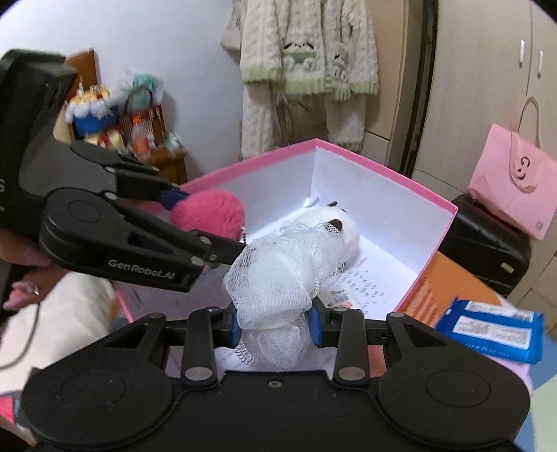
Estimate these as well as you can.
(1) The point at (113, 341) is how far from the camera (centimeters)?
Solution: 6.7 centimeters
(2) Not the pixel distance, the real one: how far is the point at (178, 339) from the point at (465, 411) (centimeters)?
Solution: 9.1 centimeters
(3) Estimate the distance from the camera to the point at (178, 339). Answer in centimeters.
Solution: 8.6 centimeters
